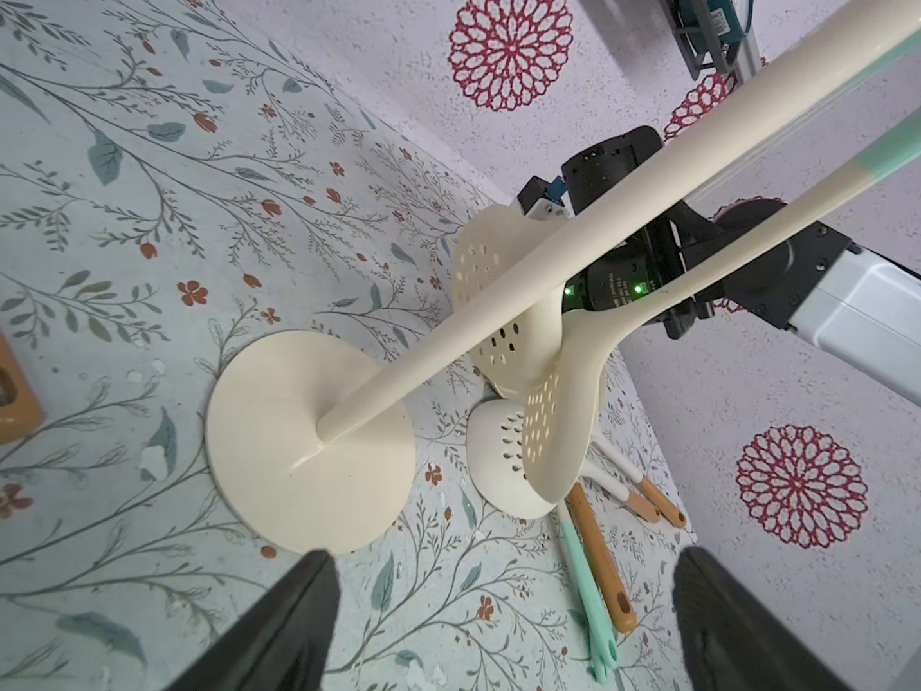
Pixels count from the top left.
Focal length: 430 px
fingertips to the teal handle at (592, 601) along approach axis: 0.177 metres
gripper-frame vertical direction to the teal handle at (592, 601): Down
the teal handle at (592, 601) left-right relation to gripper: Right
